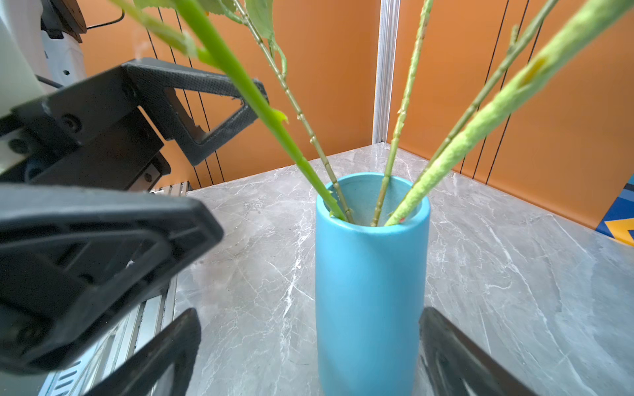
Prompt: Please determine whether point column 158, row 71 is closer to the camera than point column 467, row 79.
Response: Yes

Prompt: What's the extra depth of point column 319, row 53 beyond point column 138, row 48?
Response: About 0.16 m

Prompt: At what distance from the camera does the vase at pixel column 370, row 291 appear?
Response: About 0.13 m

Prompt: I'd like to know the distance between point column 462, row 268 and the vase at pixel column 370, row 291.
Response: About 0.31 m

